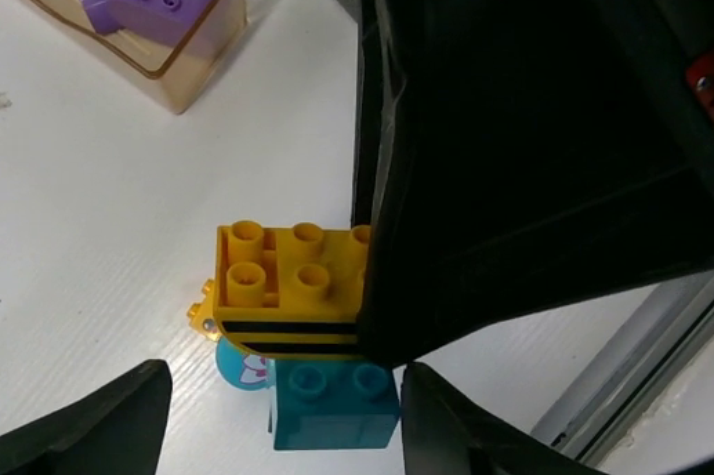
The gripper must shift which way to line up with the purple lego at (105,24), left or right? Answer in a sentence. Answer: It's left for the purple lego at (105,24).
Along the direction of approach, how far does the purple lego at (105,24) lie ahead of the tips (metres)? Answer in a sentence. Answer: I'd say 0.253m.
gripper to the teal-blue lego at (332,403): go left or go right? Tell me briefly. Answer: Should be right.
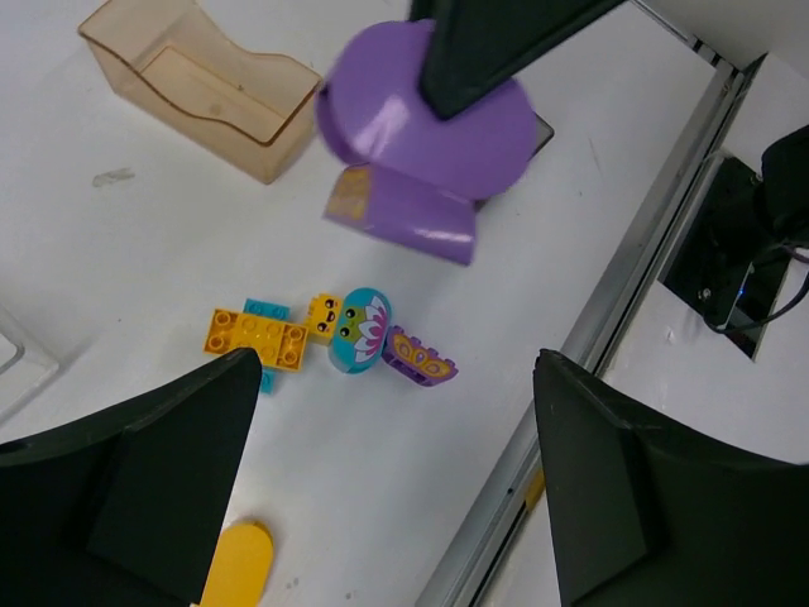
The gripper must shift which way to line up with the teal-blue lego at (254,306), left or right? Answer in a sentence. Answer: It's left for the teal-blue lego at (254,306).
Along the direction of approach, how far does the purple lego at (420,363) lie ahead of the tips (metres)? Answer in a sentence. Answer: I'd say 0.125m.
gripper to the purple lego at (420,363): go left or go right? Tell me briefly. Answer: Should be right.
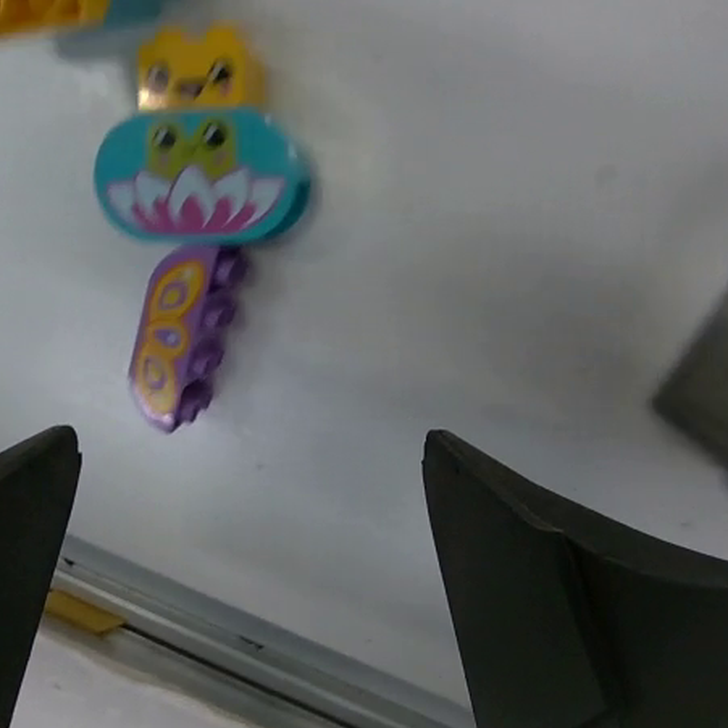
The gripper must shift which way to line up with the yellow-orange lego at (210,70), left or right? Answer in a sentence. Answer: It's left for the yellow-orange lego at (210,70).
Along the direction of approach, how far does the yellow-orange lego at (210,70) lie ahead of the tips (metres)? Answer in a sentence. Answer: I'd say 0.098m.
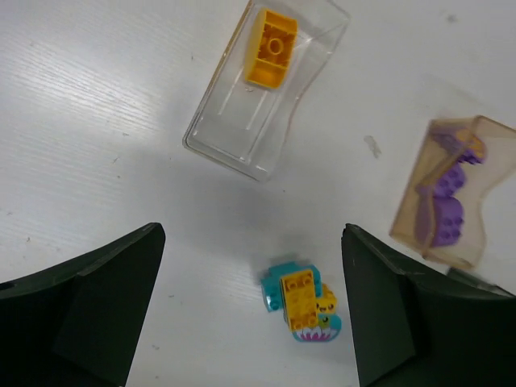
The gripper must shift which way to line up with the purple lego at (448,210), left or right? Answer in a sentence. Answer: It's right for the purple lego at (448,210).
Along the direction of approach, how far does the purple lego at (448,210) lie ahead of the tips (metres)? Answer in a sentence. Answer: I'd say 0.141m.
